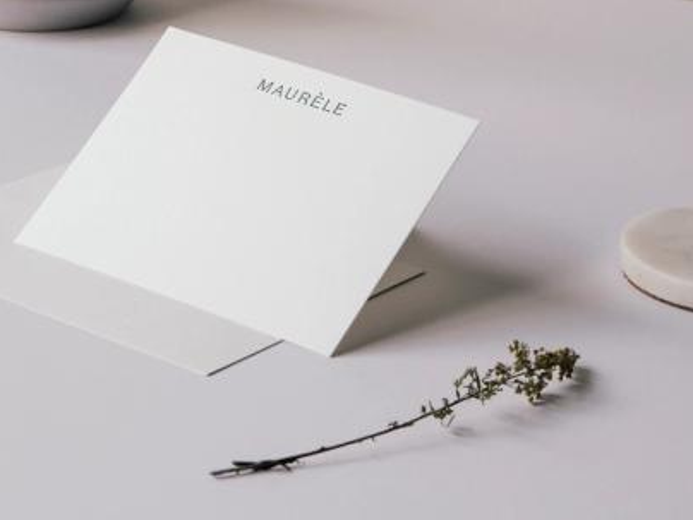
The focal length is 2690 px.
1. What's the camera depth reading for the white note card?
[1] 115.4 cm
[2] 43.3 cm
[3] 70.7 cm
1
2. Range to the dried sprig?
[1] 108.0 cm
[2] 179.8 cm
1
3. What is the depth value of the white envelope?
[1] 115.0 cm
[2] 61.6 cm
1
4. Tell me the distance from the viewpoint to the spot at pixel (494, 229).
[1] 122.6 cm
[2] 59.6 cm
1
5. is the spot at pixel (551, 311) further away than 50 cm from cam
[1] Yes
[2] No
1
6. Along the viewing direction, how far away is the spot at pixel (220, 289)?
[1] 389.5 cm
[2] 113.4 cm
[3] 210.1 cm
2
